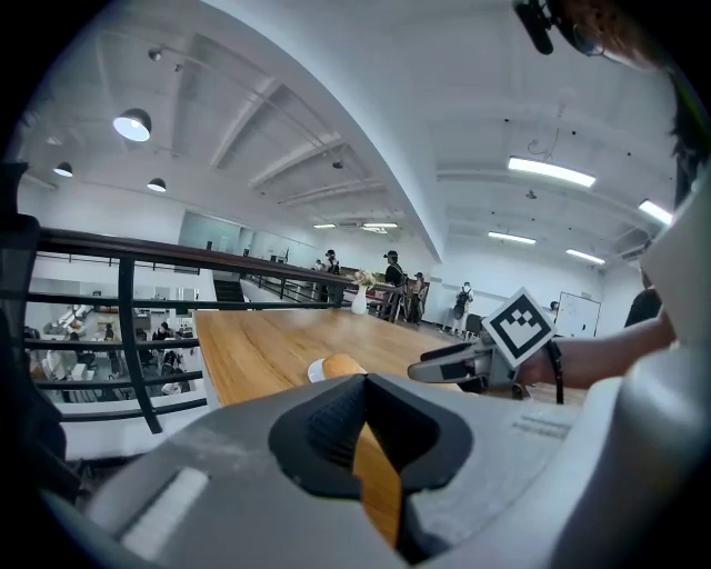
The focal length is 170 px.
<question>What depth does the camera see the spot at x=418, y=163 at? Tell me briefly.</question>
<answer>About 2.06m.</answer>
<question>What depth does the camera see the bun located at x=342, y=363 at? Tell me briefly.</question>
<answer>About 0.34m.</answer>
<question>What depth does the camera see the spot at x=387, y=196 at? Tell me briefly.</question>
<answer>About 4.03m.</answer>
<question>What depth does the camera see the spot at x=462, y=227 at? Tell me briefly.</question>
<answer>About 4.39m.</answer>
